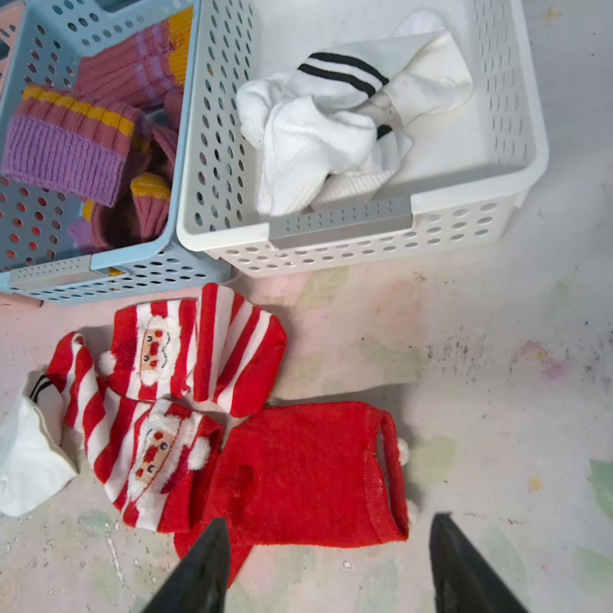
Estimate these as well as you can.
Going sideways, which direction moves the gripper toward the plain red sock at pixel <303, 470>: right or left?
left

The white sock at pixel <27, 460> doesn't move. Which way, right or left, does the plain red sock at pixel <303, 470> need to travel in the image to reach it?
left

